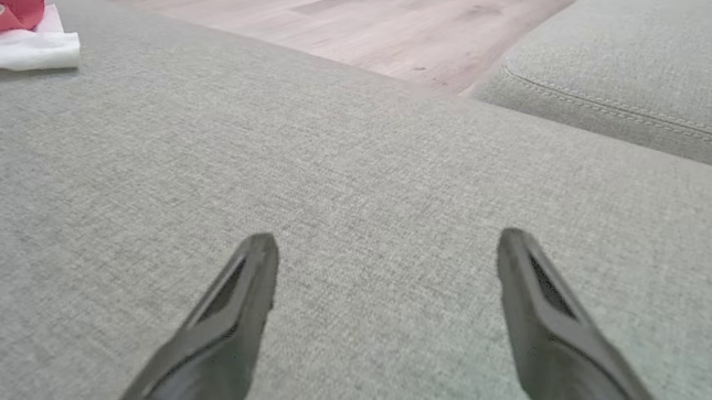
Q1. Which has the larger depth value, the spot at <410, 381> or the spot at <352, 41>?
A1. spot at <352, 41>

Q2. Which would the camera see as farther away: the spot at <400, 108> or the spot at <663, 75>?
A2. spot at <663, 75>

Q3. Is the spot at <120, 17> nearer to the camera than the spot at <343, 39>, or the other way round?
A3. spot at <120, 17>

